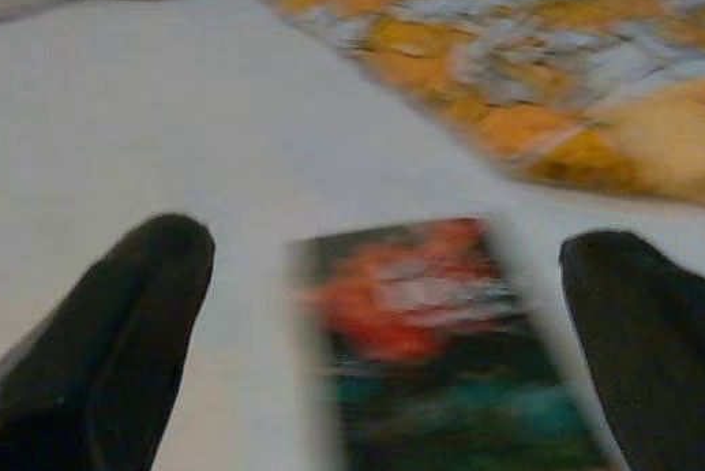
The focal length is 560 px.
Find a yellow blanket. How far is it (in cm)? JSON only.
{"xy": [589, 77], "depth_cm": 61.4}
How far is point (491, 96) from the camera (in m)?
0.56
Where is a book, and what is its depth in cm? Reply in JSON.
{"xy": [462, 425], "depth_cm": 26.3}
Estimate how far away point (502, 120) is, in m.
0.52
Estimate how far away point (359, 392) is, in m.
0.28
